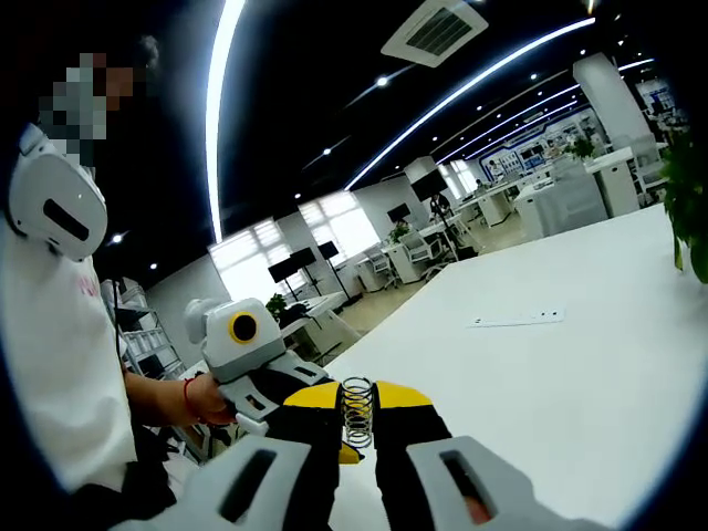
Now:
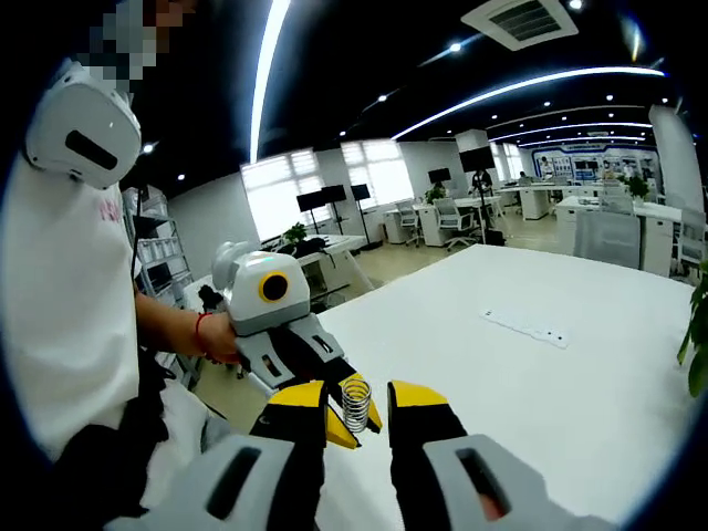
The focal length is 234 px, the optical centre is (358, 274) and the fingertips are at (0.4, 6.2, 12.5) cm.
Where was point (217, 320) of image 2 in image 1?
[202, 380]
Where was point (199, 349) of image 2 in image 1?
[191, 414]
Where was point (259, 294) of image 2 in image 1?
[231, 337]
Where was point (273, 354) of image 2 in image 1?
[256, 392]
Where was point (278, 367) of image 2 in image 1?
[262, 402]
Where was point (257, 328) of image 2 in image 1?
[237, 372]
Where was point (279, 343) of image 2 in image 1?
[260, 382]
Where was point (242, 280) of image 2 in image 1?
[213, 326]
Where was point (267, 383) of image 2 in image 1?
[253, 418]
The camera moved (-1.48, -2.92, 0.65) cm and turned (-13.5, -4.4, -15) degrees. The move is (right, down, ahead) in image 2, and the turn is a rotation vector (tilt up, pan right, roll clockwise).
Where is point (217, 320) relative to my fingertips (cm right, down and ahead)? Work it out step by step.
In image 1: (202, 380)
Lens distortion: too large to triangulate
Depth by eye ≈ 22.8 cm
Right of the camera ≈ -16.1 cm
Down from the camera ≈ 5.2 cm
From the fingertips = (right, down, depth) - fingertips = (-16.1, 5.2, 22.8) - (0.4, 6.2, 12.5) = (-16.5, -1.0, 10.3) cm
If I closed now, would that point be between the fingertips? no
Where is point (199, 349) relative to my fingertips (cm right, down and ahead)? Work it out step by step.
In image 1: (191, 414)
Lens distortion: too large to triangulate
Depth by eye ≈ 24.0 cm
Right of the camera ≈ -20.5 cm
Down from the camera ≈ 9.7 cm
From the fingertips = (right, down, depth) - fingertips = (-20.5, 9.7, 24.0) - (0.4, 6.2, 12.5) = (-20.9, 3.5, 11.5) cm
If I closed now, would that point be between the fingertips? no
